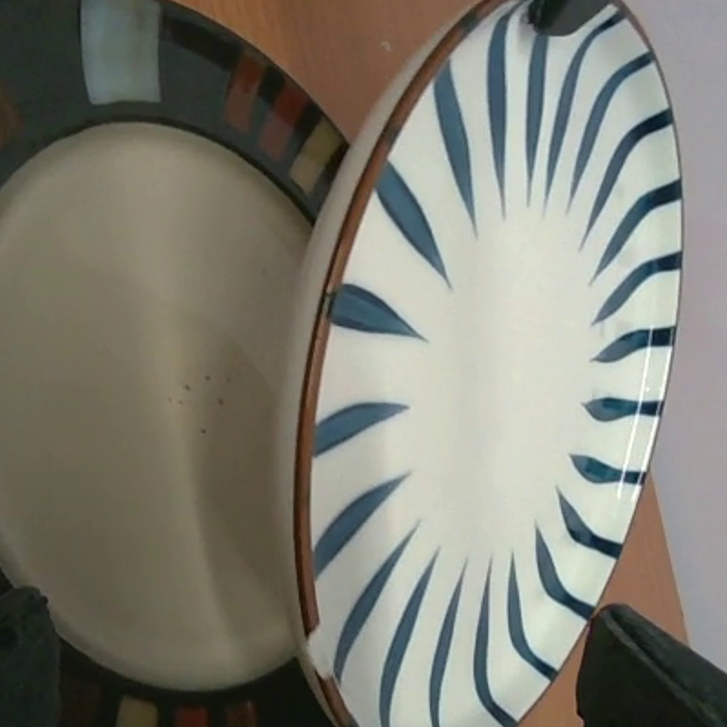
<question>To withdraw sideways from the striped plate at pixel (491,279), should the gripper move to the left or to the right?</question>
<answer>left</answer>
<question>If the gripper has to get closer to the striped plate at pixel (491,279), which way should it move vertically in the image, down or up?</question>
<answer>up</answer>
